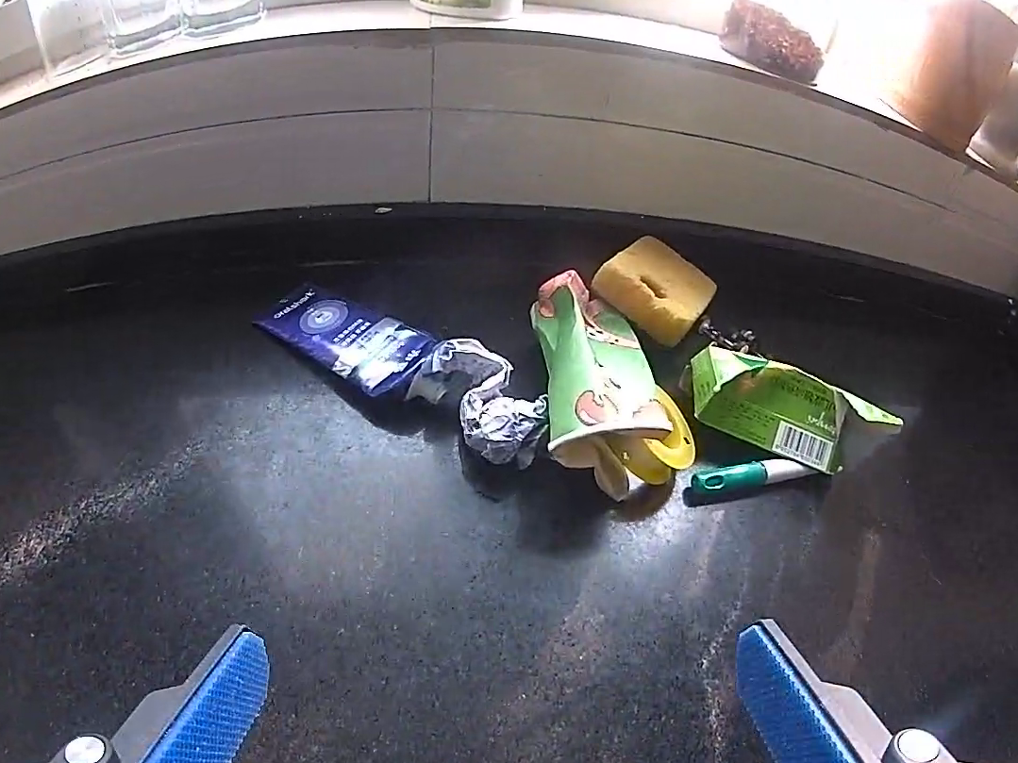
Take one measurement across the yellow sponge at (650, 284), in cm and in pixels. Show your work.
Real span ~ 6.6 cm
Endpoints: (614, 255), (699, 324)
Span in pixels = sqrt((699 - 614)**2 + (324 - 255)**2) = 109 px
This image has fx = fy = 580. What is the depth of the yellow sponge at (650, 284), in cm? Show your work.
Distance from the camera = focal length * real span / span in pixels = 580 * 6.6 / 109 = 35.1 cm
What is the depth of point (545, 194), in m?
0.39
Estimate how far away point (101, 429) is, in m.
0.31
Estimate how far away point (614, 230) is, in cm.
39.7
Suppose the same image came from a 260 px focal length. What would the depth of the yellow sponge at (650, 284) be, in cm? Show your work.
Distance from the camera = focal length * real span / span in pixels = 260 * 6.6 / 109 = 15.7 cm
